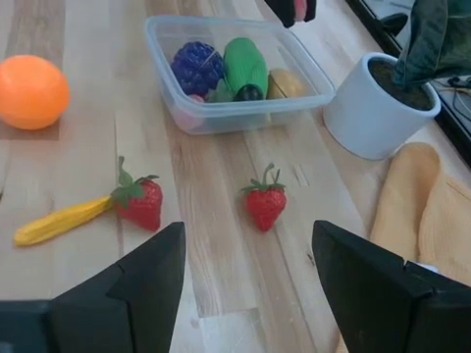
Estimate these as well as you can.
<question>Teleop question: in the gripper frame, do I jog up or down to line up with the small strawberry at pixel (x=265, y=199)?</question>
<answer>Go down.</answer>
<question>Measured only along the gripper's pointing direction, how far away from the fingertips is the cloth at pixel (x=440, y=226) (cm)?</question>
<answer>17.7 cm along the approach axis.</answer>
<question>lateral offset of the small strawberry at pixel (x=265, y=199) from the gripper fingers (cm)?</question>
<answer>Should be 2.4 cm right.</answer>
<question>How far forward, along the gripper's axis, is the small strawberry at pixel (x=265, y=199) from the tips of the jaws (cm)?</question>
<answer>About 13.1 cm, forward only.</answer>
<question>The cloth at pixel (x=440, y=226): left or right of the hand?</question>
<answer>The cloth at pixel (x=440, y=226)? right.</answer>
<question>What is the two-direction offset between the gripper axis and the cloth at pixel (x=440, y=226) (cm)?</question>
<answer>Move the gripper 20.3 cm right and 9.7 cm down.</answer>
